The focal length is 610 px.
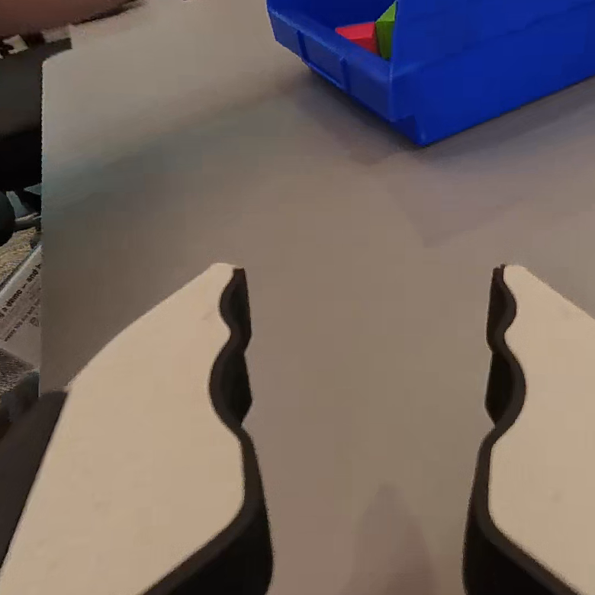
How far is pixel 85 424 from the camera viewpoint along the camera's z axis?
0.089 meters

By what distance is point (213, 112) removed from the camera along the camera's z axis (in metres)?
0.499

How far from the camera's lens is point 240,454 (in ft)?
0.265

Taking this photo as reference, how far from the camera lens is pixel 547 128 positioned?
0.362 m

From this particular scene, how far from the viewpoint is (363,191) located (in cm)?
36.0
